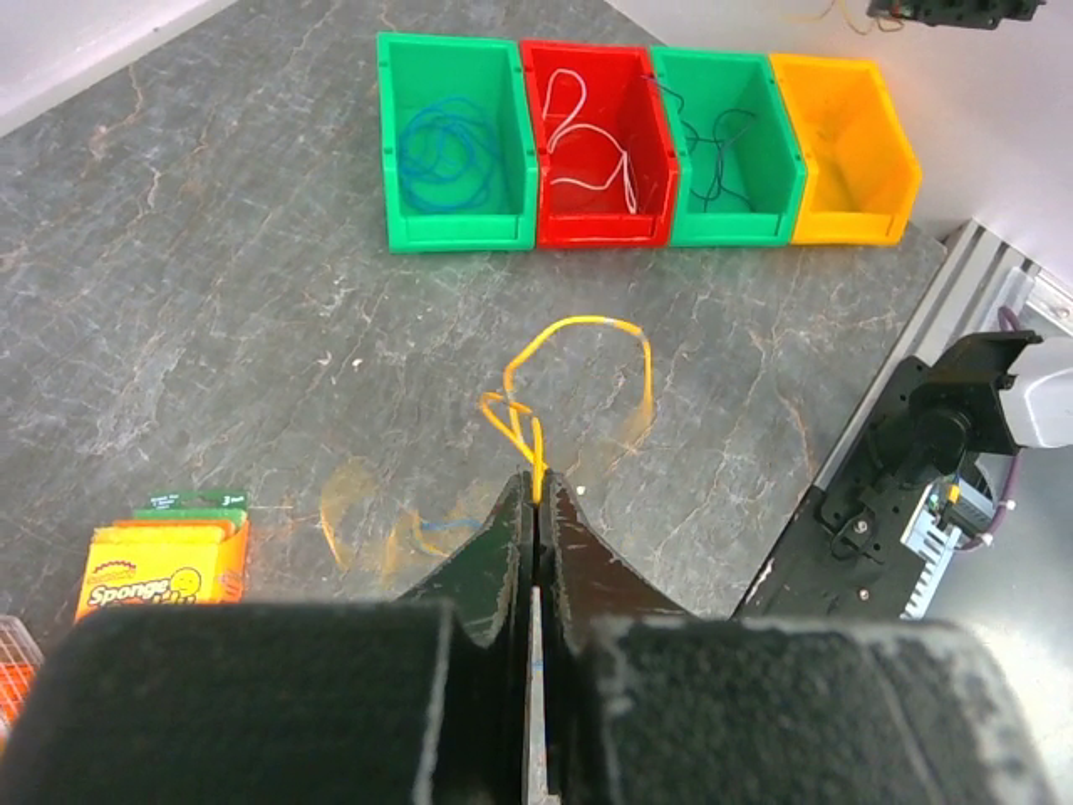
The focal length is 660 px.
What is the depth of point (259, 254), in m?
0.54
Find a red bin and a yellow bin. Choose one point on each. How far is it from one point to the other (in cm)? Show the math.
Red bin: at (606, 146), depth ~ 64.1 cm
Yellow bin: at (862, 185), depth ~ 66.2 cm
Difference across the image ~ 26.4 cm
Depth difference = 66.2 - 64.1 = 2.1 cm
Total distance = sqrt(difference across the image**2 + depth difference**2) = sqrt(26.4**2 + 2.1**2) = 26.5 cm
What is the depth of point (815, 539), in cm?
53.6
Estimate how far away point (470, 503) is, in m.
0.50
